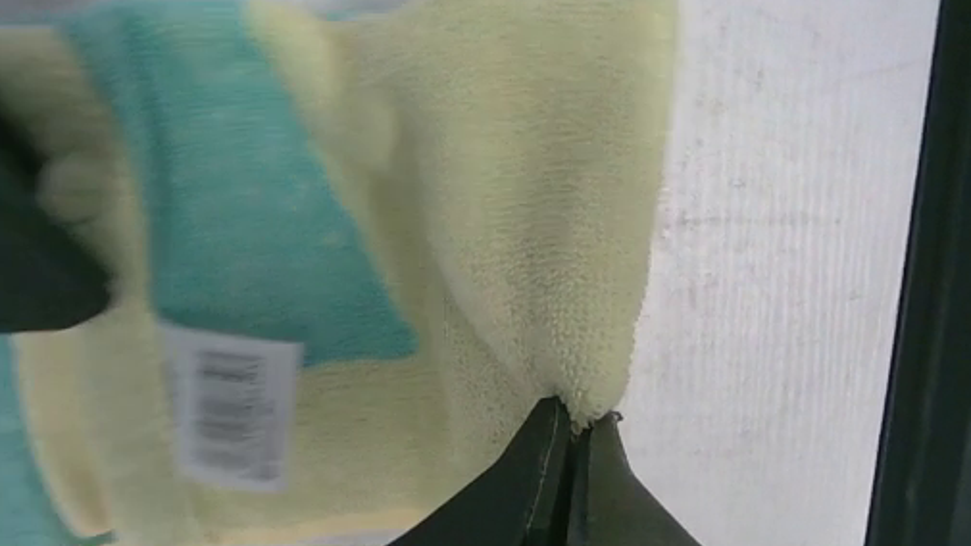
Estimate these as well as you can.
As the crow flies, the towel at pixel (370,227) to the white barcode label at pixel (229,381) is 0.047 m.
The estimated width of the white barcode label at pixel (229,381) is 0.025 m.
